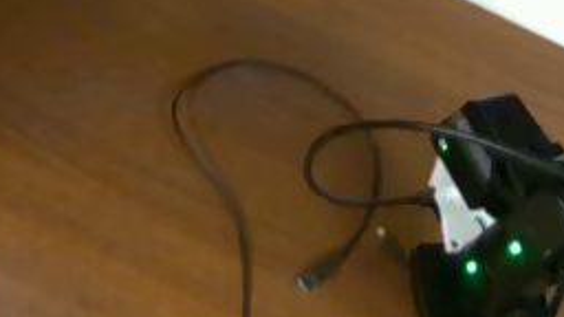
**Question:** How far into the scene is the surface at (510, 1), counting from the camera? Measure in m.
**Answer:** about 0.822 m

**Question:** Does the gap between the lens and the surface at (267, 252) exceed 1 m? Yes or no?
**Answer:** no

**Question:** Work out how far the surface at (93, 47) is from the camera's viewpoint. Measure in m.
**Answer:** about 0.680 m

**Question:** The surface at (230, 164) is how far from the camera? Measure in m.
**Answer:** about 0.657 m

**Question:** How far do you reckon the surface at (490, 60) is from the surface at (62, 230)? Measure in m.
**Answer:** about 0.493 m

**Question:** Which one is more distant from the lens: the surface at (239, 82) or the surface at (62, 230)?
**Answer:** the surface at (239, 82)

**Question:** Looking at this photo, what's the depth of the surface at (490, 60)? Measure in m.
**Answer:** about 0.800 m

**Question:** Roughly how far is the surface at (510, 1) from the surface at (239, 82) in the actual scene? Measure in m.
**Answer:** about 0.352 m

